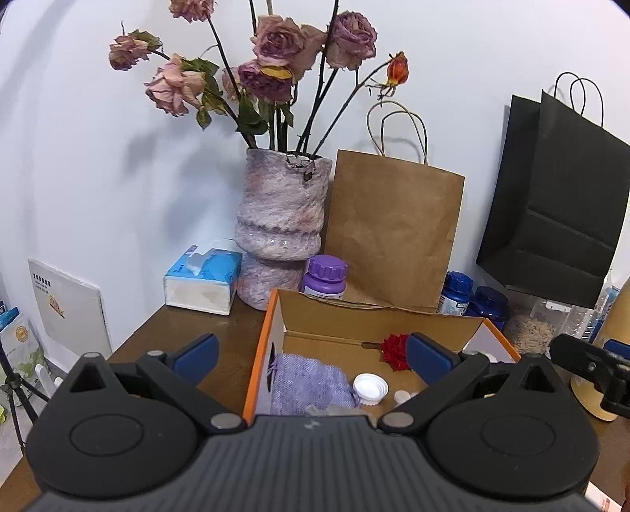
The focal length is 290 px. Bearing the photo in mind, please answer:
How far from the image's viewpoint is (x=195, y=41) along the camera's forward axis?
403 millimetres

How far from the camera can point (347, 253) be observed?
0.452 m

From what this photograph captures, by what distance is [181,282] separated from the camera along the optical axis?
388 mm

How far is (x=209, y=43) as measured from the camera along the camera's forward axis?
0.404m

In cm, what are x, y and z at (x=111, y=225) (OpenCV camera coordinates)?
(-46.9, -8.7, 56.2)

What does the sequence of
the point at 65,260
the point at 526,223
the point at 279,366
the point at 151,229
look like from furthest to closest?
the point at 65,260 > the point at 151,229 > the point at 526,223 > the point at 279,366

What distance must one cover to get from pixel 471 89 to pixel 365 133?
0.697 feet

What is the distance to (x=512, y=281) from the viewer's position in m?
0.374

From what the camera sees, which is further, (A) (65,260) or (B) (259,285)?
(A) (65,260)

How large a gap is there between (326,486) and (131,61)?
48.9 cm

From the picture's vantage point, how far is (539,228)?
0.347 meters

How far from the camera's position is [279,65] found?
0.788 ft

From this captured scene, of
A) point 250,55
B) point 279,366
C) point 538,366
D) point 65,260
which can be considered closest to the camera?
point 538,366

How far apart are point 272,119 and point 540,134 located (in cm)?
39.0

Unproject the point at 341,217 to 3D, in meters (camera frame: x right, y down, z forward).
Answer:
(0.043, -0.070, 0.444)

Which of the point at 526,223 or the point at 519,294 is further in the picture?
the point at 519,294

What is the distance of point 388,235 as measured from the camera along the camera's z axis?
42.2 cm

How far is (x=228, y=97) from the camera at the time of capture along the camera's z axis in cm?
35.2

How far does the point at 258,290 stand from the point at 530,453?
41.4cm

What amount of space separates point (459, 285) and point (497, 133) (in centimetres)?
27.9

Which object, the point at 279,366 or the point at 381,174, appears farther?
the point at 381,174

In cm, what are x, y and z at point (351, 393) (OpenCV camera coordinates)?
(4.3, 14.5, 30.3)

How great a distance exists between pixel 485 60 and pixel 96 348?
1.219 metres
